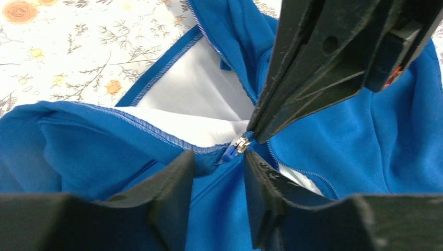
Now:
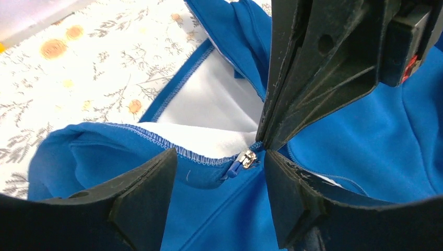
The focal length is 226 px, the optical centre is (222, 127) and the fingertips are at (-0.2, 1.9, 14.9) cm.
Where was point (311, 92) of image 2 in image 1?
[305, 89]
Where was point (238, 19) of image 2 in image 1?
[230, 9]
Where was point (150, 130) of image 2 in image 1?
[139, 117]
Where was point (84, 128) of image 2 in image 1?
[63, 109]
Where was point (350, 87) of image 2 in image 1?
[339, 88]
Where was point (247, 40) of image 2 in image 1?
[237, 32]
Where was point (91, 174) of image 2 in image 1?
[62, 155]
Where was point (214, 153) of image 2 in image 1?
[206, 141]
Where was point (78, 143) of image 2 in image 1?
[49, 121]
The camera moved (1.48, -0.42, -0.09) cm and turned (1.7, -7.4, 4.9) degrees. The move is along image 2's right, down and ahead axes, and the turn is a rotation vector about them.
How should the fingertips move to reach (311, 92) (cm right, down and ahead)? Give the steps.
Same point in image 1: (305, 89)
Lens distortion: small
Without the rotation = (305, 89) rotated by (-1.7, 7.4, -4.9) degrees = (336, 85)
Shift in x = 336 - 311 = 25 px
Pixels from centre = 336 - 222 = 114 px
Depth = (focal length * move right - pixels from centre * move ahead) / shift = (226 * 1.48 - 114 * (-0.09)) / 25 = (334.48 - (-10.26)) / 25 = 344.74 / 25 = 13.8 cm
Right of the camera = (x - centre x) * depth / focal length = (311 - 222) * 13.8 / 226 = 5.4 cm
Down from the camera = (y - centre y) * depth / focal length = (92 - 127) * 13.8 / 226 = -2.1 cm
Offset = (right, down, depth) - fingertips = (5.4, -2.1, 13.8) - (-0.2, 1.9, 14.9) = (5.6, -4.0, -1.1) cm
Is that point where the fingertips would close? no
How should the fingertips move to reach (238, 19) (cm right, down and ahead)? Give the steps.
Same point in image 1: (230, 9)
Lens distortion: small
Without the rotation = (230, 9) rotated by (-1.7, 7.4, -4.9) degrees = (249, 15)
Shift in x = 249 - 238 = 11 px
Pixels from centre = 249 - 222 = 27 px
Depth = (focal length * move right - pixels from centre * move ahead) / shift = (226 * 1.48 - 27 * (-0.09)) / 11 = (334.48 - (-2.43)) / 11 = 336.91 / 11 = 30.6 cm
Right of the camera ~ 2.2 cm
Down from the camera ~ -14.8 cm
Offset = (right, down, depth) - fingertips = (2.2, -14.8, 30.6) - (-0.2, 1.9, 14.9) = (2.4, -16.7, 15.7) cm
Is that point where the fingertips would close? no
